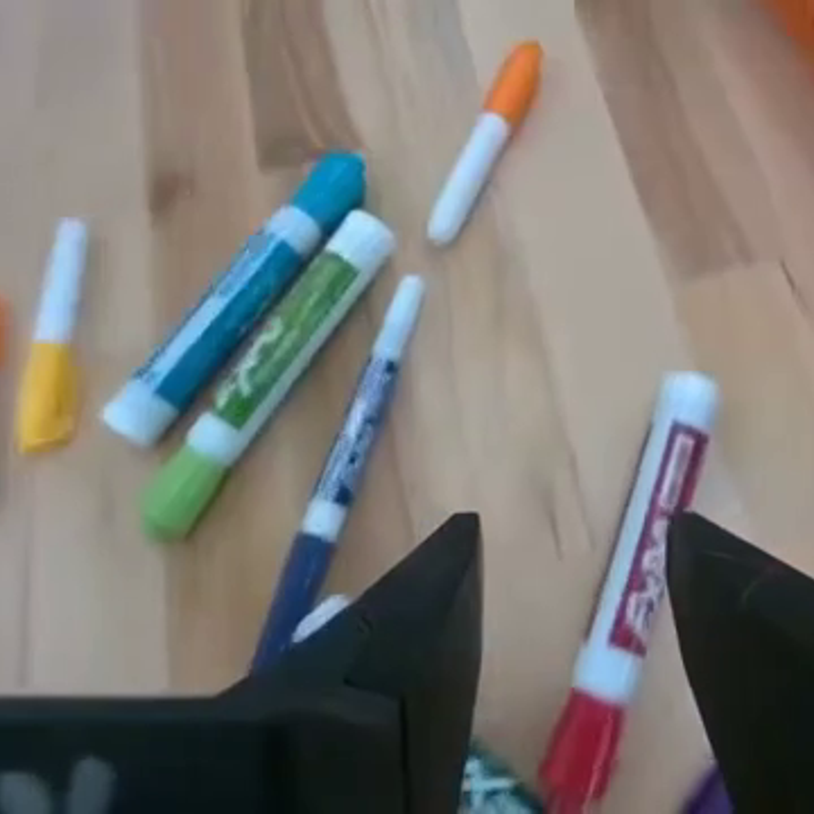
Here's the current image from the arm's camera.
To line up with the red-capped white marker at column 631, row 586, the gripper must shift right.
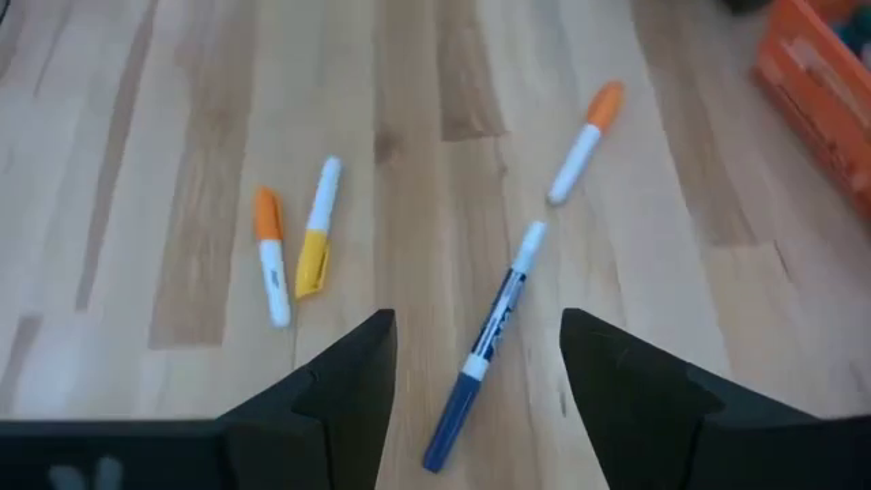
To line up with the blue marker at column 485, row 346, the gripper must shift right.
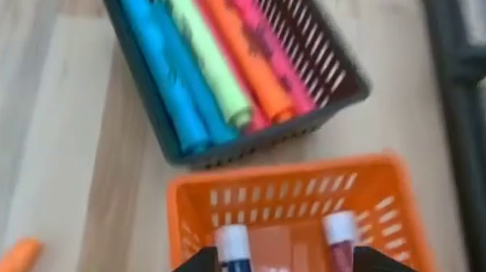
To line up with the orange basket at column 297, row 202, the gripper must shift right.
